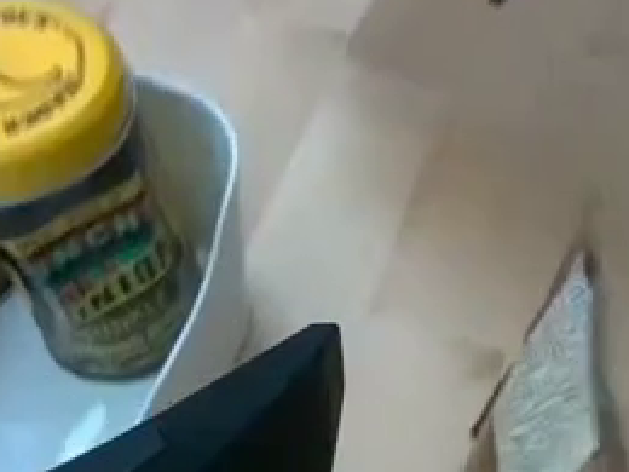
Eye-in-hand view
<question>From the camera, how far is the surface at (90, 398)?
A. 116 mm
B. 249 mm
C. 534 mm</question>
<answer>B</answer>
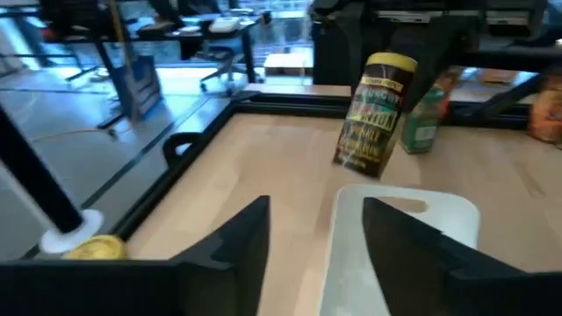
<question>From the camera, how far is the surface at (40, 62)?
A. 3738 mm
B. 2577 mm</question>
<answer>A</answer>
